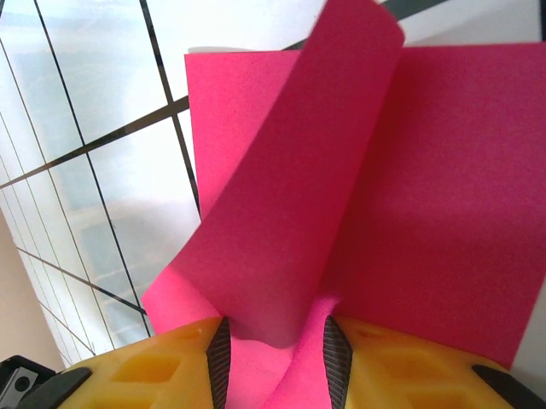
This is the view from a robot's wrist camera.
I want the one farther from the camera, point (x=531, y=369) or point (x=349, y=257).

point (x=349, y=257)

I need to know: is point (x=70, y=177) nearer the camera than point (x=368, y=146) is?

No.

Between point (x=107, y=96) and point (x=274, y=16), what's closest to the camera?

point (x=274, y=16)

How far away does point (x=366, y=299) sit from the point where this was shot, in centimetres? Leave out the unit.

8.1

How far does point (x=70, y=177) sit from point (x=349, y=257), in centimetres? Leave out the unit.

21.0

